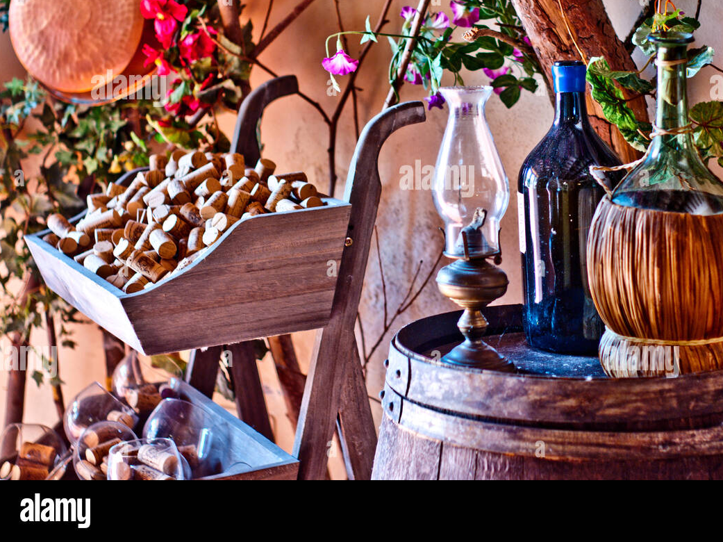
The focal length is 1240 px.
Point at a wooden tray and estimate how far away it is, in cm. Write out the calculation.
Location: (219, 285)
Opposite edges: (67, 301), (337, 263)
Size in pixels = √((337 - 67)² + (301 - 263)²) = 273 px
True size ≈ 38.8 cm
Depth = focal length × true size / size in pixels = 1240 × 38.8 / 273 = 176.2 cm
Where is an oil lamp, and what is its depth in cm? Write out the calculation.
Location: (470, 222)
Opposite edges: (464, 87), (476, 366)
Size in pixels = √((476 - 464)² + (366 - 87)²) = 279 px
True size ≈ 36.0 cm
Depth = focal length × true size / size in pixels = 1240 × 36.0 / 279 = 160.0 cm
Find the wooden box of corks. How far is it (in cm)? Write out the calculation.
Location: (196, 252)
Opposite edges: (37, 263), (343, 244)
Size in pixels = √((343 - 37)² + (263 - 244)²) = 307 px
True size ≈ 45.0 cm
Depth = focal length × true size / size in pixels = 1240 × 45.0 / 307 = 181.8 cm
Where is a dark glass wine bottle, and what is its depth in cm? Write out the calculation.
Location: (562, 222)
Opposite edges: (556, 351), (567, 61)
Size in pixels = √((567 - 556)² + (351 - 61)²) = 290 px
True size ≈ 37.5 cm
Depth = focal length × true size / size in pixels = 1240 × 37.5 / 290 = 160.3 cm
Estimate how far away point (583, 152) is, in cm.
158.7
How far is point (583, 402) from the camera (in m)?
1.340
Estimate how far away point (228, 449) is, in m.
1.925
